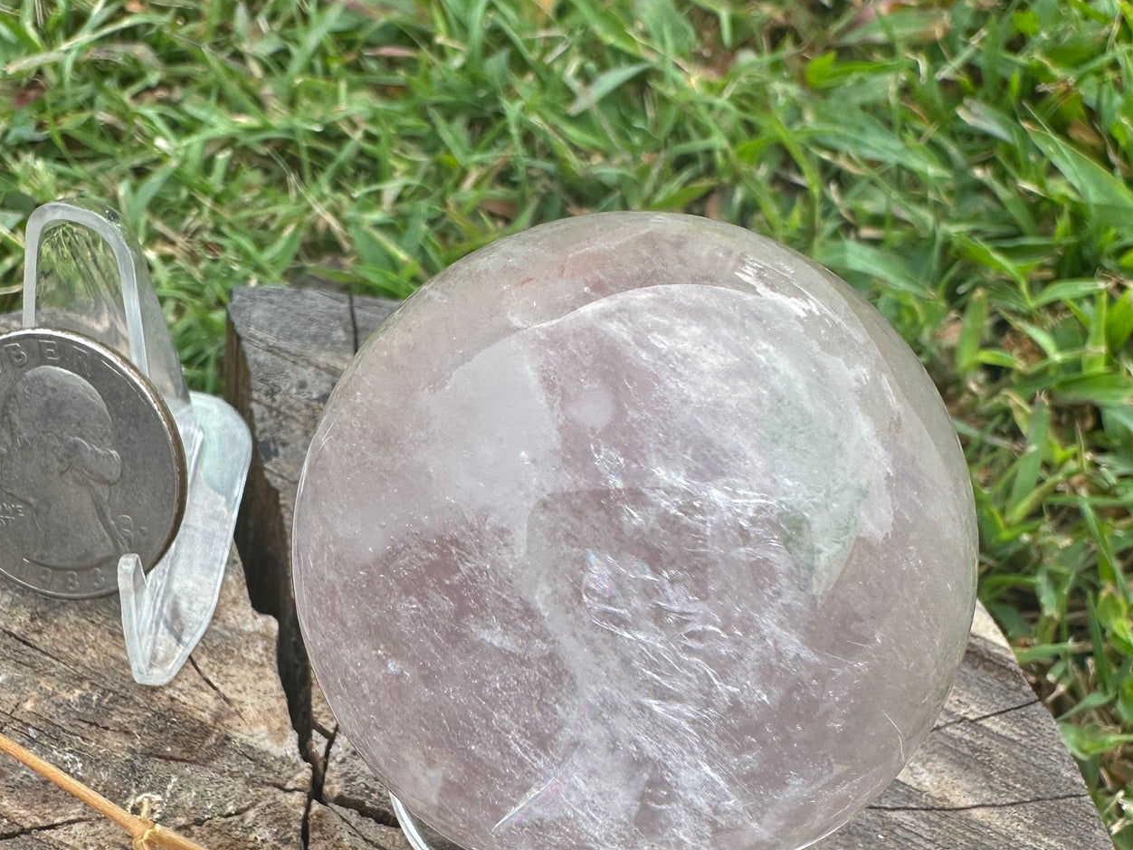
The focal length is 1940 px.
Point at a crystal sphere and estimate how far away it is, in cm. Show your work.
Position in the image: (633, 554)
Endpoints: (298, 601), (973, 507)
Size in the image = √((973 − 298)² + (601 − 507)²) = 682 px
Actual size ≈ 6.0 cm
Depth = focal length × actual size ÷ size in the image = 1940 × 6.0 ÷ 682 = 17.1 cm
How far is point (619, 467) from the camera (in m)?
0.165
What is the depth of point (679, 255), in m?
0.179
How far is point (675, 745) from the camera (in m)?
0.168
